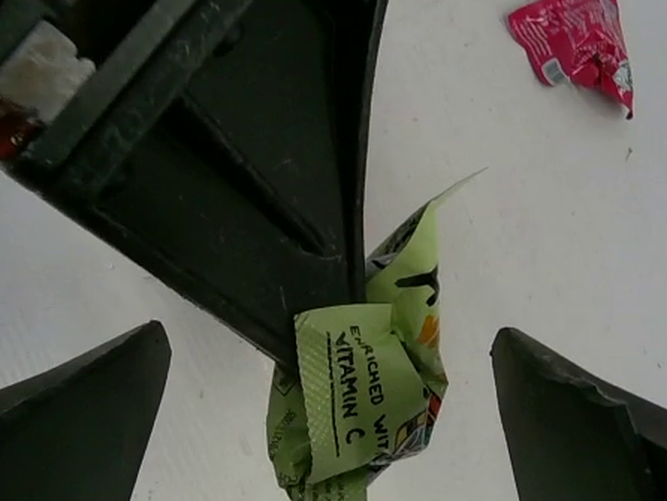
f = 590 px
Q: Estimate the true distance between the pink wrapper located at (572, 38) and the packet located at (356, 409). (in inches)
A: The distance is about 13.0 inches.
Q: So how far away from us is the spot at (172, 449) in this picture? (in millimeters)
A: Depth: 303 millimeters.
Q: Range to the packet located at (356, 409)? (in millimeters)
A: 130 millimeters, roughly.
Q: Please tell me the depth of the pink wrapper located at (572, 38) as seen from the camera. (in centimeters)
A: I'd estimate 37.1 centimeters.
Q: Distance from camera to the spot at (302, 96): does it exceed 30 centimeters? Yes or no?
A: No
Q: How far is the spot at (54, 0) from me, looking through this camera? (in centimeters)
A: Around 7.0 centimeters.
